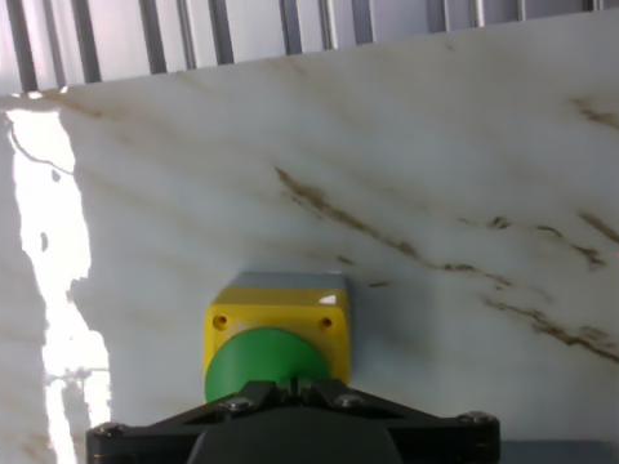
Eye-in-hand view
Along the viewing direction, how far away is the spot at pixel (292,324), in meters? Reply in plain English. From where the picture was taken, the spot at pixel (292,324) is about 0.286 meters away.
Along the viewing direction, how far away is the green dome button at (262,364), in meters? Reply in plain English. From where the picture was taken, the green dome button at (262,364) is about 0.264 meters away.
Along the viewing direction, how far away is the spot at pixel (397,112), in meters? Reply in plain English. From where the picture was taken, the spot at pixel (397,112) is about 0.329 meters away.
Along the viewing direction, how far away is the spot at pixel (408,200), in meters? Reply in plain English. From where the picture was taken, the spot at pixel (408,200) is about 0.337 meters away.
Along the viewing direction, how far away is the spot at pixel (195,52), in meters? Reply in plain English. From where the picture was taken, the spot at pixel (195,52) is about 0.336 meters away.
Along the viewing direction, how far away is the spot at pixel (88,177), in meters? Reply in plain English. From where the picture was taken, the spot at pixel (88,177) is about 0.352 meters away.
